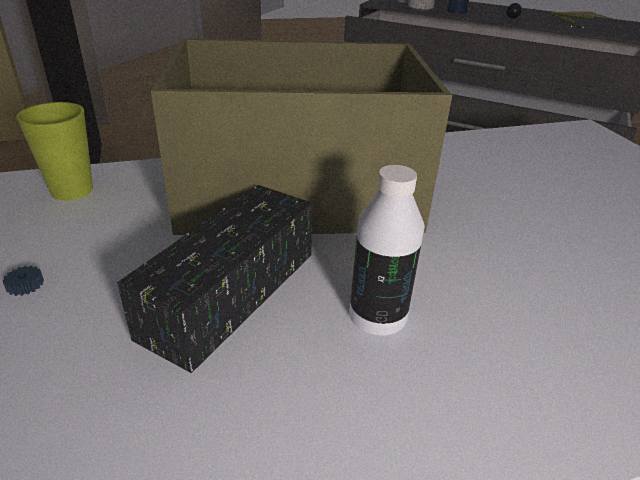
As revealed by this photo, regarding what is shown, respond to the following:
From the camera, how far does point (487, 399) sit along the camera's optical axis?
1.376 feet

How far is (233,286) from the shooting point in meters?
0.44

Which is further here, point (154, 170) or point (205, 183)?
point (154, 170)

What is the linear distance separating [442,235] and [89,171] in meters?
0.45

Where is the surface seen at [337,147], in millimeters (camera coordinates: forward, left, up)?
(544, -19, 99)

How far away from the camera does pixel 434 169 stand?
1.862ft

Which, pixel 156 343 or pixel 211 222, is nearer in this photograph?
pixel 156 343

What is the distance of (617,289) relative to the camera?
543 millimetres

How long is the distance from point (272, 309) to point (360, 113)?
218 millimetres

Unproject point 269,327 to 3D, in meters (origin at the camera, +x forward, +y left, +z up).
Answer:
(0.477, 0.047, -0.082)

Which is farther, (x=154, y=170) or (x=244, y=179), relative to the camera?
(x=154, y=170)

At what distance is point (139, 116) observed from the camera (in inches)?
106.24

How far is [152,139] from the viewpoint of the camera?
8.110 feet

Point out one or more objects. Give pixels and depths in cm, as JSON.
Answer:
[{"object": "gear", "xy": [23, 280], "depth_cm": 50.1}, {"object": "cup", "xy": [59, 147], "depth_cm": 59.9}]

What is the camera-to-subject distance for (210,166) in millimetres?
546

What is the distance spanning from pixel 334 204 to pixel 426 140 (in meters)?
0.12

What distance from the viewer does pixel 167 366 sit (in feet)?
1.43

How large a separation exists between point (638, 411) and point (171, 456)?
1.213 ft
